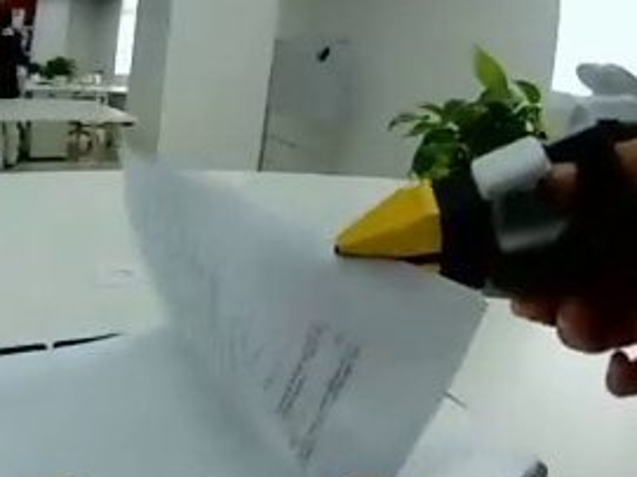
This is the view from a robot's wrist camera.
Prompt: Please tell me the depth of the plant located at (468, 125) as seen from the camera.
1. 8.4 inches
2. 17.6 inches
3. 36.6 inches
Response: 3

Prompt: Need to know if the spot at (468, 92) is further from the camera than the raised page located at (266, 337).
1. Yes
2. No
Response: 1

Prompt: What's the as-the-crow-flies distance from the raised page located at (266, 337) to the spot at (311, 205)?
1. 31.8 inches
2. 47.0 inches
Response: 1

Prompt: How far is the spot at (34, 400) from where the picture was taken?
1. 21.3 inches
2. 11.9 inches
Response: 2

